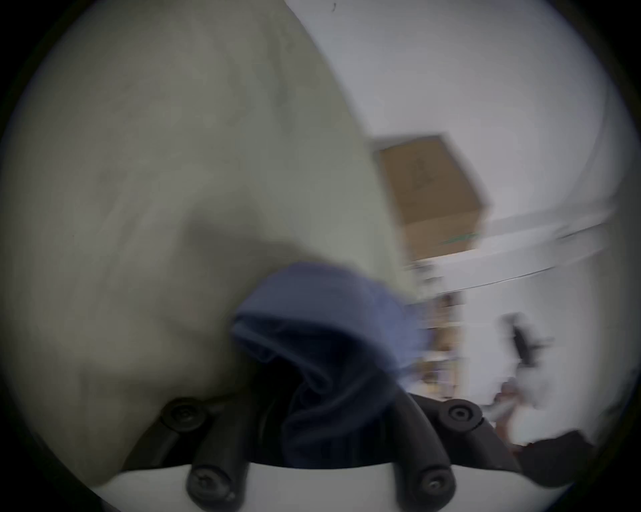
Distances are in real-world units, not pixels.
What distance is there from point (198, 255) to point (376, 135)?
1.256m

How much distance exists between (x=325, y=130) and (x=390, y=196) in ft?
2.360

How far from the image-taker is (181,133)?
65 millimetres

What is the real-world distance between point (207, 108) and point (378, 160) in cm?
118.4

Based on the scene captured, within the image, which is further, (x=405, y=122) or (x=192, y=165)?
(x=405, y=122)

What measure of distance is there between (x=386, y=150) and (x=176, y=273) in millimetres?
1302

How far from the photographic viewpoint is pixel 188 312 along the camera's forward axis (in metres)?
0.062

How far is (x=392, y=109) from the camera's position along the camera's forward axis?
2.656 feet

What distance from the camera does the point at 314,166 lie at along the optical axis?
219 millimetres

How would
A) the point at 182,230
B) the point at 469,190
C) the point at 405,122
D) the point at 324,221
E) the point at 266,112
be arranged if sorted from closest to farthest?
the point at 182,230, the point at 266,112, the point at 324,221, the point at 469,190, the point at 405,122

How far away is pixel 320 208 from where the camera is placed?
0.682 ft

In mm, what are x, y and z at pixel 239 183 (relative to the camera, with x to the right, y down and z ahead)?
(-49, -44, 103)

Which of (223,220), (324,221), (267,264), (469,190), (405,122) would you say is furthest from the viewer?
(405,122)

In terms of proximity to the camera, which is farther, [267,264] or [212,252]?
[267,264]

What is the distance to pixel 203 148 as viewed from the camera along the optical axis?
0.079 meters

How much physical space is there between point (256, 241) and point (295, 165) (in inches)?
4.15

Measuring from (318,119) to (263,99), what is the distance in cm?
18.9

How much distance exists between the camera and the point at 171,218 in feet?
0.202

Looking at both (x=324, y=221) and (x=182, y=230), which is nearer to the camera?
(x=182, y=230)

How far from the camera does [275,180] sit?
13.8cm

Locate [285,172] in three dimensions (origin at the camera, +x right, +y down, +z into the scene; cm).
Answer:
(-3.1, -7.4, 15.3)

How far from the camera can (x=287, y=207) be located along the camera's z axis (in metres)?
0.147

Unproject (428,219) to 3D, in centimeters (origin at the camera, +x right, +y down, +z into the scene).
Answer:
(50.7, -17.6, 79.1)
